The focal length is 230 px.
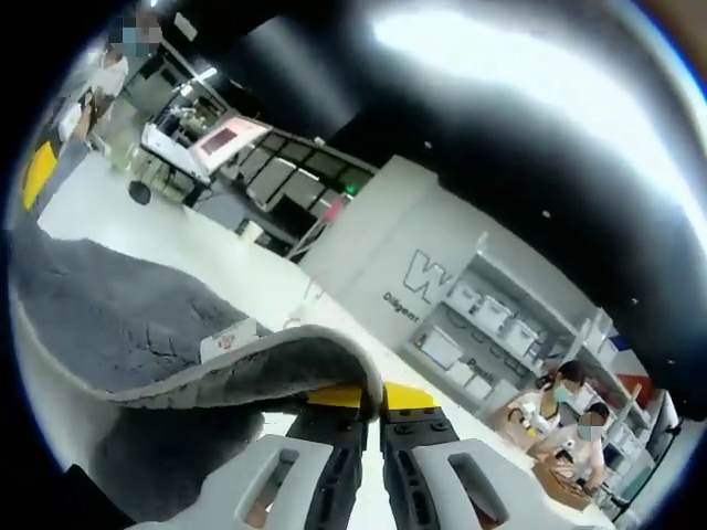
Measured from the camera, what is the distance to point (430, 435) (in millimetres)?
66

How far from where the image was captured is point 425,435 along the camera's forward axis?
0.067m

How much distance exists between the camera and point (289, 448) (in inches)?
2.08

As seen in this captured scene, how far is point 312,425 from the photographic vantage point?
0.221ft
